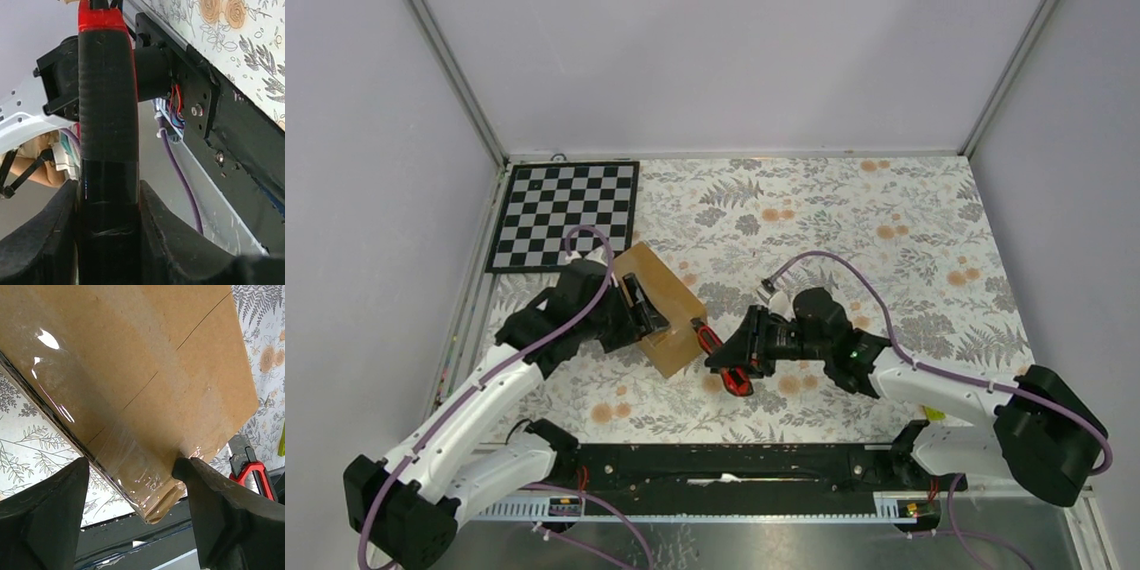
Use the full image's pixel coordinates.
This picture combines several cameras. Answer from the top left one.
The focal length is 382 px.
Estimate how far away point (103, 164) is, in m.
0.107
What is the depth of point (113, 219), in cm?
10.7
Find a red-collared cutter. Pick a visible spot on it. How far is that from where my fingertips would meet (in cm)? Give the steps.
Where the fingertips would meet: at (107, 184), depth ≈ 14.9 cm
Red-collared cutter: at (106, 98), depth ≈ 10.7 cm
Forward = object depth - fingertip depth = 10.7 - 14.9 = -4.2 cm
Right of the fingertips ≈ 0.0 cm
Down from the fingertips ≈ -2.9 cm
Total distance = √(forward² + right² + down²) = √((-4.2)² + 0.0² + (-2.9)²) = 5.1 cm
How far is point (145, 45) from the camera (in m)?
0.491
